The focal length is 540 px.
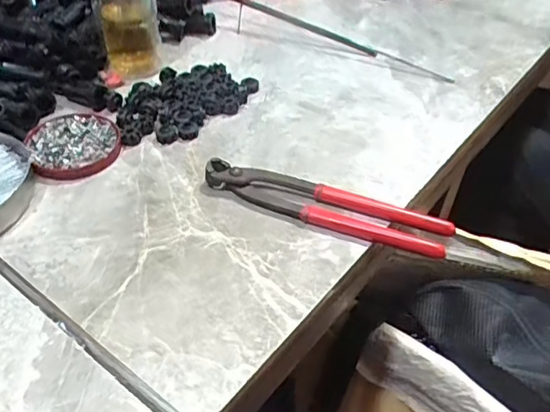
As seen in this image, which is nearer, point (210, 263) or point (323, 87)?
point (210, 263)

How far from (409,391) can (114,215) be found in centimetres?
38.8

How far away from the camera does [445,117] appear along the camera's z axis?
526mm

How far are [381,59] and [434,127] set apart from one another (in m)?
0.123

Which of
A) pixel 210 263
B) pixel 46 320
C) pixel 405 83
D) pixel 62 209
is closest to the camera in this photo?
pixel 46 320

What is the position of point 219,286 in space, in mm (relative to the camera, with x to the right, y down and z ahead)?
(-39, 57, 381)

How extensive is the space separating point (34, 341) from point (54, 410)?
2.03 inches

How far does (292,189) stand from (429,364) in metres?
0.272

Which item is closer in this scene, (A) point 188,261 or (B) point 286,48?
(A) point 188,261

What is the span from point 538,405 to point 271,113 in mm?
387

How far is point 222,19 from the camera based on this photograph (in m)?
0.682

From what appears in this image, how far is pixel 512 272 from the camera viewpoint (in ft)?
1.984

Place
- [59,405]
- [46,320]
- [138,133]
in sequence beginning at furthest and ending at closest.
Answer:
[138,133] > [46,320] > [59,405]

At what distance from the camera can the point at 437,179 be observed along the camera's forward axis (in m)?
0.482

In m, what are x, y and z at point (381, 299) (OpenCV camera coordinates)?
(0.126, 0.112, 0.637)

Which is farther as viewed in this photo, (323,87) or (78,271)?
(323,87)

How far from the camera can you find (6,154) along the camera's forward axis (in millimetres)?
453

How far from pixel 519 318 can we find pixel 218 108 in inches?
15.04

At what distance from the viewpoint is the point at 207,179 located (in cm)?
44.8

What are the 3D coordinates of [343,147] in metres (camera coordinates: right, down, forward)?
(0.063, -0.054, 0.494)

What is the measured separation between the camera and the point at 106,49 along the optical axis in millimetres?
565

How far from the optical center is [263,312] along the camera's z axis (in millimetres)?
364

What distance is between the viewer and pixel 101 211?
16.93 inches
